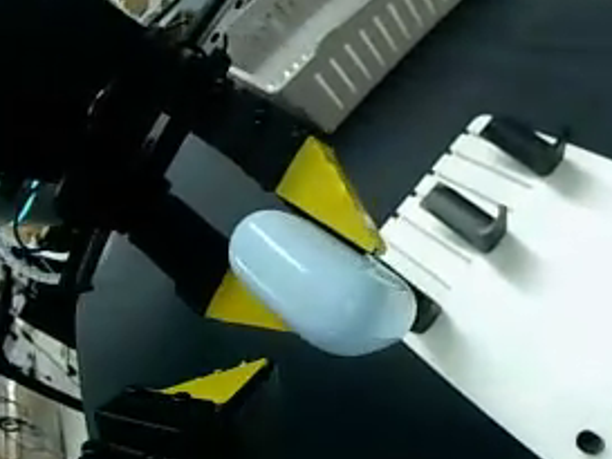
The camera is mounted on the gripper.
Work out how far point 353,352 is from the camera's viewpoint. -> 11.9 centimetres
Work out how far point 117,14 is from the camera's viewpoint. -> 14.5 centimetres
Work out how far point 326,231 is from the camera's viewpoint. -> 13.9 centimetres
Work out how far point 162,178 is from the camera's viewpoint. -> 17.8 centimetres
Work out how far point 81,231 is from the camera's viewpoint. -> 17.2 centimetres
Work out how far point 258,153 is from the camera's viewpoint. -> 14.6 centimetres
